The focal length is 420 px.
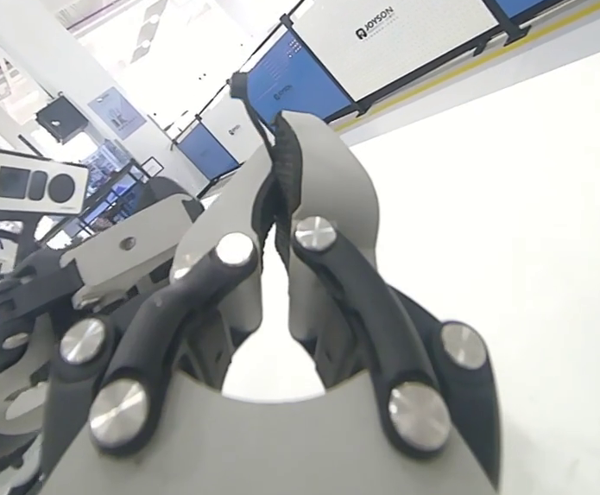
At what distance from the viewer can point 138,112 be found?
187.28 inches

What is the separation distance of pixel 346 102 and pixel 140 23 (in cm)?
540.6

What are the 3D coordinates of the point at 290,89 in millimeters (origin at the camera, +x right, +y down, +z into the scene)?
(-61, -1434, 3288)

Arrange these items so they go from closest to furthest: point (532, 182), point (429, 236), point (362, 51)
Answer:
point (532, 182) < point (429, 236) < point (362, 51)

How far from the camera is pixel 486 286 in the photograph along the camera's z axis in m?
0.305

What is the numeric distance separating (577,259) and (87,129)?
17.793 feet

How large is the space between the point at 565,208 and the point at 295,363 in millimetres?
265

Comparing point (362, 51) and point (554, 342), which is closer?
point (554, 342)

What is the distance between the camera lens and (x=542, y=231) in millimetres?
297

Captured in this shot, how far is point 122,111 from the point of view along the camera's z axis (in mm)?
4678

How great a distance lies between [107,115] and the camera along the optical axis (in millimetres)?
4611

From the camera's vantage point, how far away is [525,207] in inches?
12.73

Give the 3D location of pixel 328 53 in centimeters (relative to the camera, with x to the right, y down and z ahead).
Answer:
(24.5, -151.6, 278.2)

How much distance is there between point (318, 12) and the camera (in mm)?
2517

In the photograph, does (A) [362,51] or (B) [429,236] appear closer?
(B) [429,236]

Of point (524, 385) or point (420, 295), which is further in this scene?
point (420, 295)

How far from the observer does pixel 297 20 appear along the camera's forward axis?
266.4 cm

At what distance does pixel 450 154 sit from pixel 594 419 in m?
0.313

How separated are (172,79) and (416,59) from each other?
4945 mm

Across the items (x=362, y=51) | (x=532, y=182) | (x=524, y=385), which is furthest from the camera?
(x=362, y=51)

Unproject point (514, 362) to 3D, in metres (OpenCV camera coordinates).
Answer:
(0.126, 0.061, 0.256)

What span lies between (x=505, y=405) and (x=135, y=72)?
703.5 cm

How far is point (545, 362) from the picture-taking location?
244mm
